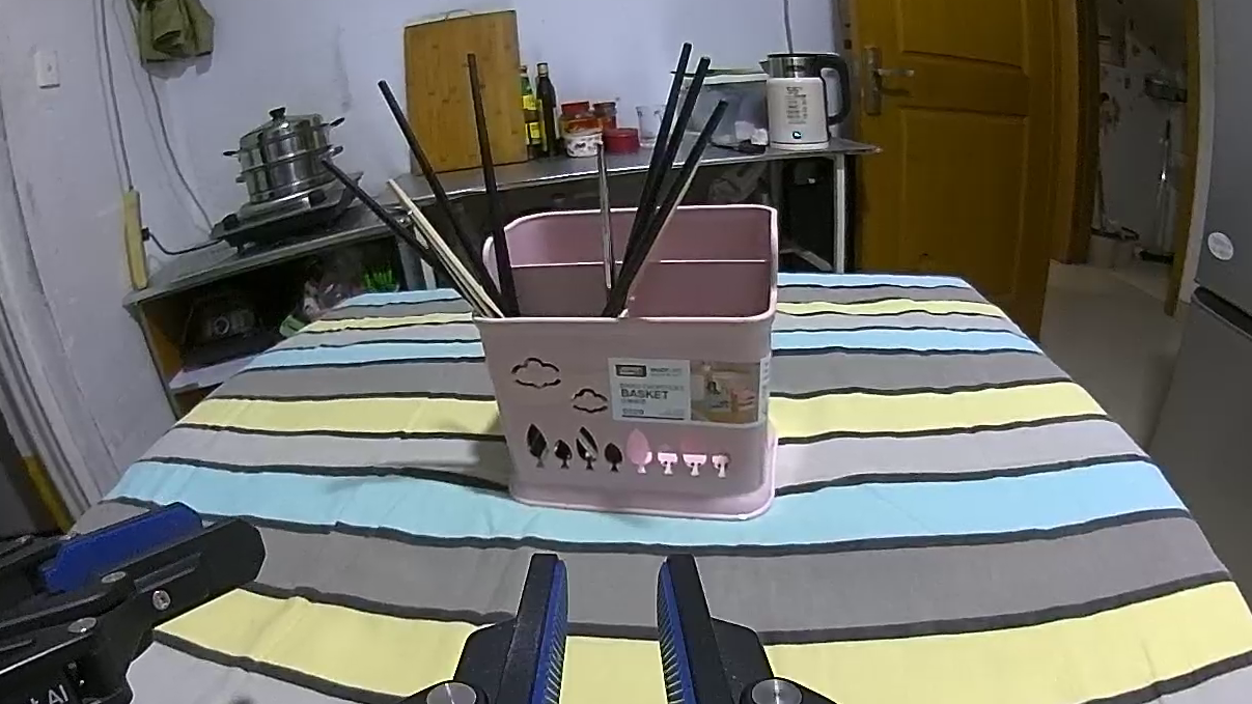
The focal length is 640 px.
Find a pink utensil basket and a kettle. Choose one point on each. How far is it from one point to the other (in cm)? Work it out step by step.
Pink utensil basket: at (637, 414), depth ≈ 30.8 cm
Kettle: at (798, 95), depth ≈ 128.5 cm
Gap across the image ≈ 84.3 cm
Depth gap = 128.5 - 30.8 = 97.7 cm
Distance = sqrt(gap across the image^2 + depth gap^2) = sqrt(84.3^2 + 97.7^2) = 129.0 cm
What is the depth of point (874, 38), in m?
1.330
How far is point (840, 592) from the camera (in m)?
0.264
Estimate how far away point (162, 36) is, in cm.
117.9
